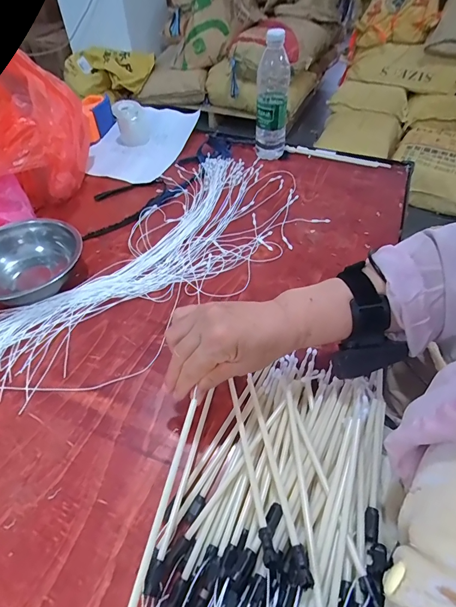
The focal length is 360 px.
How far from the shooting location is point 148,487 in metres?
0.343

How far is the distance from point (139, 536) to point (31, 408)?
7.23 inches

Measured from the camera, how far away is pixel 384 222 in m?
0.610

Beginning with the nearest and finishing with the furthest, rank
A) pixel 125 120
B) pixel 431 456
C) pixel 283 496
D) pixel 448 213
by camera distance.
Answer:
1. pixel 431 456
2. pixel 283 496
3. pixel 125 120
4. pixel 448 213

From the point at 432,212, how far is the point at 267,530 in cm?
183.6

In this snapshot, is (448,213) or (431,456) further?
(448,213)

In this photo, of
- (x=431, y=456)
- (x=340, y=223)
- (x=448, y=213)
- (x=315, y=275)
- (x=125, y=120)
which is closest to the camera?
(x=431, y=456)

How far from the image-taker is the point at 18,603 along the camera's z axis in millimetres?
289

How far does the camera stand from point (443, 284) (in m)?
0.321

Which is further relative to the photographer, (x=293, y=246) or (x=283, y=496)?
(x=293, y=246)

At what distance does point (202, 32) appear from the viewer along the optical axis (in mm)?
2225

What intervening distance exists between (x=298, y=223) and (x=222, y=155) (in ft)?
0.887

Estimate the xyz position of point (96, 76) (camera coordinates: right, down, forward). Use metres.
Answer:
(-0.885, -1.533, 2.416)

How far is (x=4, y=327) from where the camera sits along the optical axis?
45.9 cm

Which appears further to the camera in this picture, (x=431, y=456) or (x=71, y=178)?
(x=71, y=178)

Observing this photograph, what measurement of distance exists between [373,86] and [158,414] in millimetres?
2608

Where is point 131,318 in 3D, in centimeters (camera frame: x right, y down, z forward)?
(-13.0, 2.0, 48.3)

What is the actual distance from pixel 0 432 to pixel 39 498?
0.300 ft

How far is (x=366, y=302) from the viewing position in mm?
332

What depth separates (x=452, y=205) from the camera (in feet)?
5.487

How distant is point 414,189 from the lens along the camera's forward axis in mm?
1679

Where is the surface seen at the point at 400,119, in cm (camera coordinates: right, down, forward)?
(101.6, -108.7, 211.4)

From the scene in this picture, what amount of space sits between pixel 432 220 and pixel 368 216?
1.338 meters
